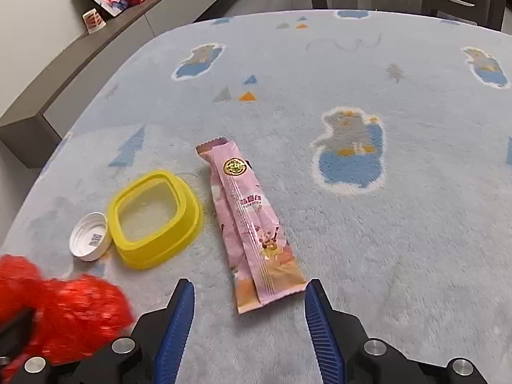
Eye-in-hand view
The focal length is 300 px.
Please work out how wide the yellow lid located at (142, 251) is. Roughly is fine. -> Just about 7 centimeters.
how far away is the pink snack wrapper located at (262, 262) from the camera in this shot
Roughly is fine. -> Close to 17 centimeters.
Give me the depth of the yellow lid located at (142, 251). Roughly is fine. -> It's 19 centimeters away.
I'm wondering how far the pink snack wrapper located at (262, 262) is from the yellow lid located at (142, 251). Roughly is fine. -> About 8 centimeters.
